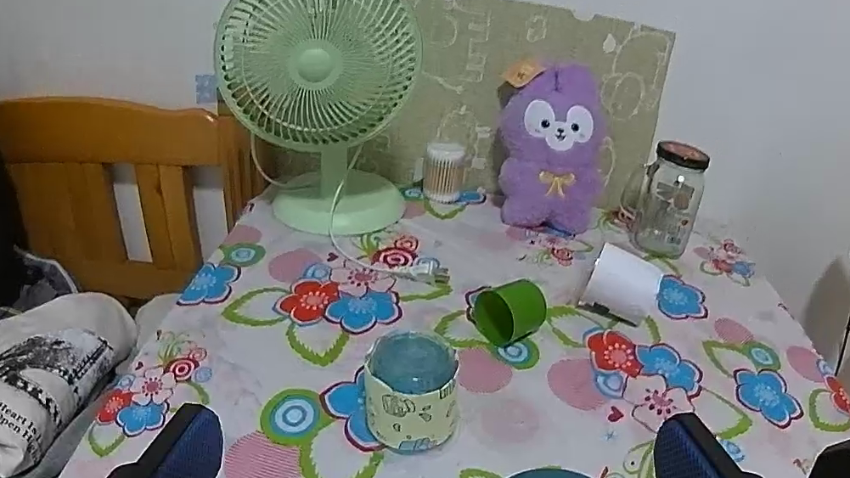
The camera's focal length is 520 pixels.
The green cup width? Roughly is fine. 7cm
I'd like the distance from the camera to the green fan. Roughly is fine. 47cm
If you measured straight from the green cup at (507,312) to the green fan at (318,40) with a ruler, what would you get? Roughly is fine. 32cm
